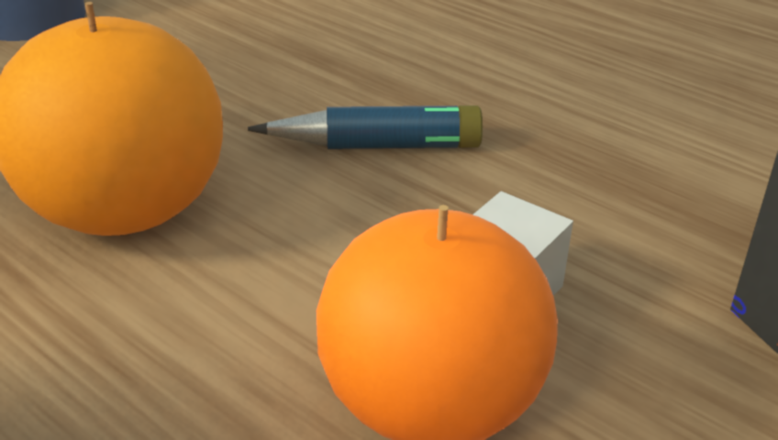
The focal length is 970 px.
Input: Which one is deeper in the image, the spot at pixel (149, 17) or the marker near (383, 127)?
Output: spot at pixel (149, 17)
Input: From the camera, how far is the spot at pixel (222, 217)? (in meters)
Output: 0.38
Input: Is the separation between the spot at pixel (413, 392) and the camera under 0.1 m? Reply YES or NO.
Output: NO
Input: The marker near (383, 127) and the spot at pixel (616, 275): distance? (in meters)
Output: 0.12
Input: depth of the spot at pixel (504, 416)
(in meters)
Output: 0.26
Input: The spot at pixel (149, 17) is how far from the spot at pixel (706, 75)? (in meters)
Output: 0.30
Input: From where the camera is, is the spot at pixel (616, 275) the more distant one compared to the spot at pixel (706, 75)? Reply YES or NO.
Output: NO
